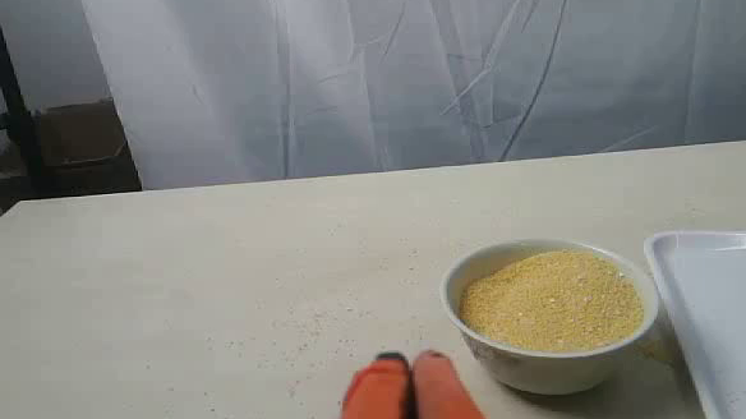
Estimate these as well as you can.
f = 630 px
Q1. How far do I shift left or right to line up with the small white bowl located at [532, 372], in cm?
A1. 6.7 cm right

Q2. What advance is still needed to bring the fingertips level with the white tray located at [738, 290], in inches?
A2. Approximately 12.1 in

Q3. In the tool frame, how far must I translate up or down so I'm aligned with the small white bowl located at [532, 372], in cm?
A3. 12.2 cm down

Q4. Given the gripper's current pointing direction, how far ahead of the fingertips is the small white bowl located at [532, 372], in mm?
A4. Approximately 195 mm

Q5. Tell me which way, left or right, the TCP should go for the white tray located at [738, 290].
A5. Right

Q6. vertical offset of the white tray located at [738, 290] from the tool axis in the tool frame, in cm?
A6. 12.7 cm down

